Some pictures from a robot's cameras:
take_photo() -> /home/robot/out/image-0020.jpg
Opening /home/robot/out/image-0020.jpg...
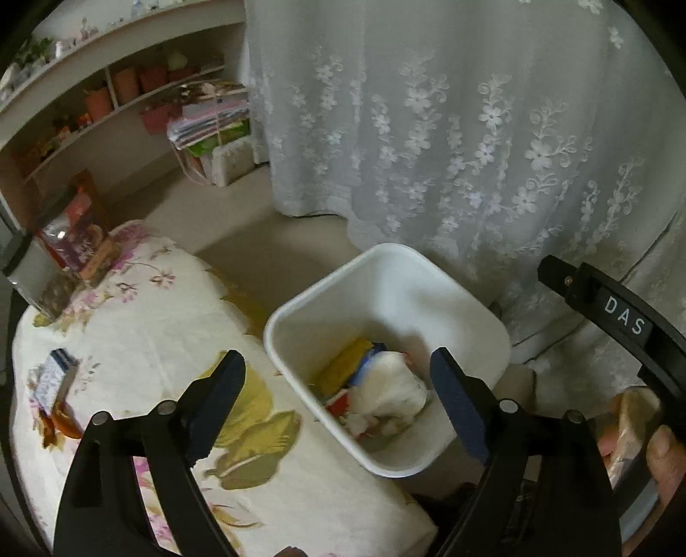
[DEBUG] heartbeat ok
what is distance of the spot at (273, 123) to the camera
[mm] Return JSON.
{"value_mm": 517}
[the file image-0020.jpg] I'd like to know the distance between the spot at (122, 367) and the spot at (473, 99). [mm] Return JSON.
{"value_mm": 627}
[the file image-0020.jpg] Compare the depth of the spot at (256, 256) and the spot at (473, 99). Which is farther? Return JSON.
{"value": "spot at (256, 256)"}
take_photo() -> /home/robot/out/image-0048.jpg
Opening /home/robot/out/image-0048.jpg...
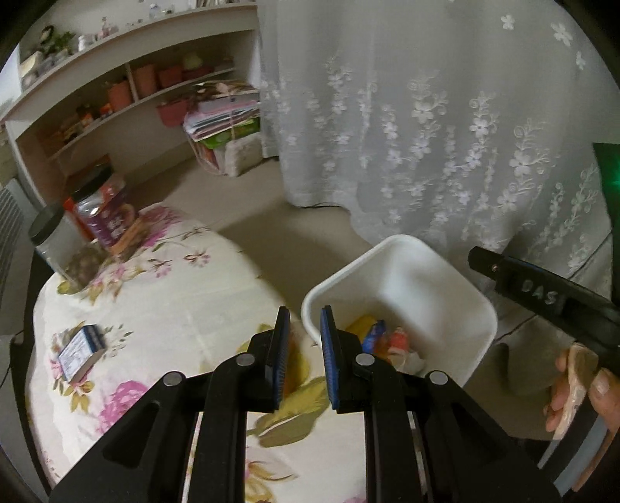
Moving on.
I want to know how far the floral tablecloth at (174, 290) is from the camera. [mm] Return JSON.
{"value_mm": 310}
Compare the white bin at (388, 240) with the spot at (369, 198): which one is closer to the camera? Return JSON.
{"value": "white bin at (388, 240)"}
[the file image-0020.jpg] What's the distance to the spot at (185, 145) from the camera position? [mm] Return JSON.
{"value_mm": 705}
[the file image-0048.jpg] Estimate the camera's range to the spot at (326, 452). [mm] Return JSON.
{"value_mm": 180}
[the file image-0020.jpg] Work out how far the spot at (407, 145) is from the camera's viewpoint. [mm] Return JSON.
{"value_mm": 375}
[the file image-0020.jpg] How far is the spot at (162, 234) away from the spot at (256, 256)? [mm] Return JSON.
{"value_mm": 311}
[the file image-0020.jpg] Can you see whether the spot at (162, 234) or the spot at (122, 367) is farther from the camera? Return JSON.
{"value": "spot at (162, 234)"}
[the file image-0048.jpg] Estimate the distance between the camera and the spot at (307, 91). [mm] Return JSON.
{"value_mm": 476}
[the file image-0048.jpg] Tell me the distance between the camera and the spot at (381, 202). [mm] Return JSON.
{"value_mm": 536}
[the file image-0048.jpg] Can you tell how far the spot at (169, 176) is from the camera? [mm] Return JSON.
{"value_mm": 1046}
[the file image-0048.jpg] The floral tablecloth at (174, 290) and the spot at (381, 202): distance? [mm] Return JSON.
{"value_mm": 469}
